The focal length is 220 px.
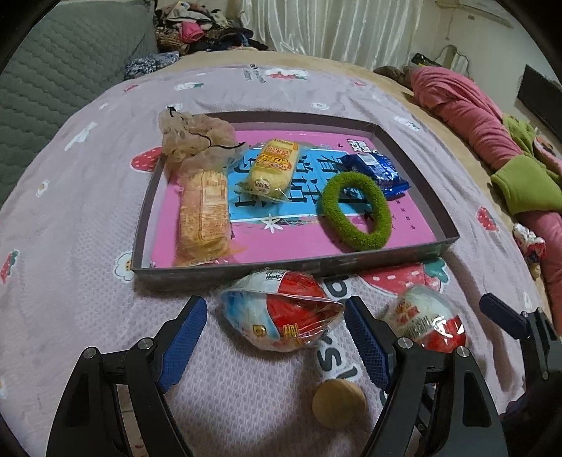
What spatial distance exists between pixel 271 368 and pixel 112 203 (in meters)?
0.22

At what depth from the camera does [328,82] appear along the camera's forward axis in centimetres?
49.2

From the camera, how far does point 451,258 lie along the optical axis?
0.19m

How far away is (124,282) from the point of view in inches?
5.62

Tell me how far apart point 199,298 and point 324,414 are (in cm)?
10.0

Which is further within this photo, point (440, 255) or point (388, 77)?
point (388, 77)

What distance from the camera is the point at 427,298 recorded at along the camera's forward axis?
0.378 ft

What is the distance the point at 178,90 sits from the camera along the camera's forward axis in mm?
364

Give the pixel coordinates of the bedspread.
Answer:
(88, 218)

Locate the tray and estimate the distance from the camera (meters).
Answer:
[245,270], 0.138 meters

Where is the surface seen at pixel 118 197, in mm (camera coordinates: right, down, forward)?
(-176, -48, 190)

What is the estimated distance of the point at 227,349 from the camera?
129 mm

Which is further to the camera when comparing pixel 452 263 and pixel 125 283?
pixel 452 263

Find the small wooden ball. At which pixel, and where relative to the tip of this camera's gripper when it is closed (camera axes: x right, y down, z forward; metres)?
(339,403), offset (0.035, 0.058, -0.036)

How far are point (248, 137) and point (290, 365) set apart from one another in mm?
266

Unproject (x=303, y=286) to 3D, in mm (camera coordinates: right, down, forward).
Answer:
(14, 25, 117)

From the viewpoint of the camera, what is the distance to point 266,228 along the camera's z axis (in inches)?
7.41

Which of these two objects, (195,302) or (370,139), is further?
(370,139)

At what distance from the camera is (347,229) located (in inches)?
6.95

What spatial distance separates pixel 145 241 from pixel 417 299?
7.99 inches
